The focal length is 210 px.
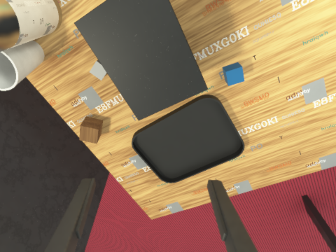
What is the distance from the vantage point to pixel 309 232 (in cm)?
199.3

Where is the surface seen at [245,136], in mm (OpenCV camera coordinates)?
(166, 22, 489)

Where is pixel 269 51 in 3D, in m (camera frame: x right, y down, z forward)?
(0.175, -0.130, 0.394)

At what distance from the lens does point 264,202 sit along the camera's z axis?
1.796m

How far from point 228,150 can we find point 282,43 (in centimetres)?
23.8

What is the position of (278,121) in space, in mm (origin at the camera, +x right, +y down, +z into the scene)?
(225, -10, 470)

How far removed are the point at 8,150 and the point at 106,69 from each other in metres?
0.482

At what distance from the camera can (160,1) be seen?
0.267 meters

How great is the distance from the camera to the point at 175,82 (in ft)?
1.059

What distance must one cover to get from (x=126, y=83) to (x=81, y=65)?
0.138m

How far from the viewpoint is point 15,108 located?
65.3 centimetres

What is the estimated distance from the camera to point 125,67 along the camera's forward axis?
309 millimetres

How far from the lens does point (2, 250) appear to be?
470 millimetres

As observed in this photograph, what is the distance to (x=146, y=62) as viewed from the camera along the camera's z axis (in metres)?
0.306

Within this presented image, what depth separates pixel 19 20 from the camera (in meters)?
0.245

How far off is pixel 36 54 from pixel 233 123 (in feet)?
1.329

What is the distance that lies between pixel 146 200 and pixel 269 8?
0.518 m

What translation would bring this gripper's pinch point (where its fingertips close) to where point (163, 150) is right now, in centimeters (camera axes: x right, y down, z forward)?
(-0.1, 1.9, 36.4)

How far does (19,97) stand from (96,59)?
0.472 m
